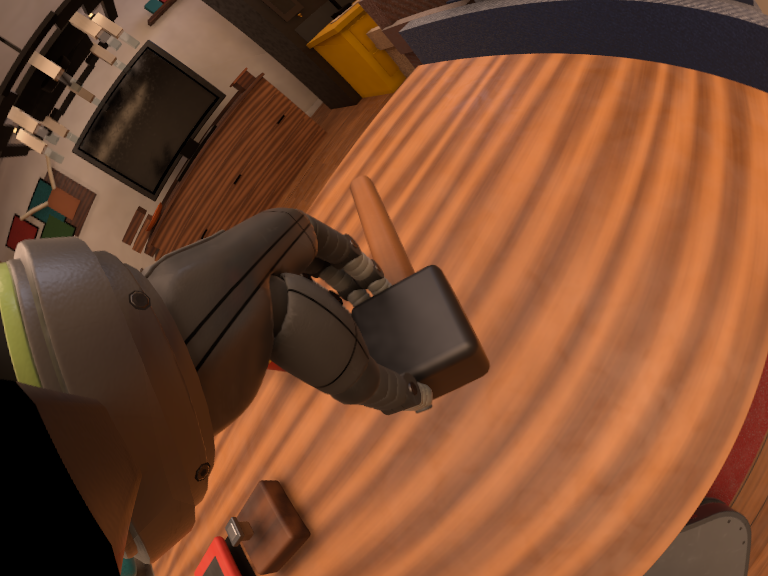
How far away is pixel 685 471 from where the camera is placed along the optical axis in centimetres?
12.6

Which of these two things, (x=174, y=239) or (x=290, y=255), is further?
(x=174, y=239)

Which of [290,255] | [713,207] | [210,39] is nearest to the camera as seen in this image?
[290,255]

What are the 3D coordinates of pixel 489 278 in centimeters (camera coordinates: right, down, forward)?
(10.7, -1.0, 30.5)

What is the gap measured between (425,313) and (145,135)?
9.533 ft

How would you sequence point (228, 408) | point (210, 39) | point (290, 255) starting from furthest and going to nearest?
point (210, 39) > point (290, 255) > point (228, 408)

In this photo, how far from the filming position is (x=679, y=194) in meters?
0.198

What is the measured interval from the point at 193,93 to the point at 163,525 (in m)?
2.996

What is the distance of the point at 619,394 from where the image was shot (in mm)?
189

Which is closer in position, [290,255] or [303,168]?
[290,255]

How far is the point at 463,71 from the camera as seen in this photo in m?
0.482

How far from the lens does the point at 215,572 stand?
311mm

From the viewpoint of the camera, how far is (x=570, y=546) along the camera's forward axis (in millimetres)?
156

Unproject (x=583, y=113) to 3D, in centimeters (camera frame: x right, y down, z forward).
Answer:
(25.4, -22.2, 29.7)

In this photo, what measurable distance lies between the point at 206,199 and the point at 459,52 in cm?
218.2

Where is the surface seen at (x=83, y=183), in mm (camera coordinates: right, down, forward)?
(-3027, -1053, 1971)

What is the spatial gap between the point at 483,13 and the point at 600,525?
63.74 inches

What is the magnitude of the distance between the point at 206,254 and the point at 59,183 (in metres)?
3.765

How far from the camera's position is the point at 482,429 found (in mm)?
249

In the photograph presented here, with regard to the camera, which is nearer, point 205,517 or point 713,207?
point 713,207

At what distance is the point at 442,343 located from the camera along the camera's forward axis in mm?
130

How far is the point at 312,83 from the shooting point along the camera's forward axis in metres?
2.576

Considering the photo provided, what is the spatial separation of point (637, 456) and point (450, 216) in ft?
1.056
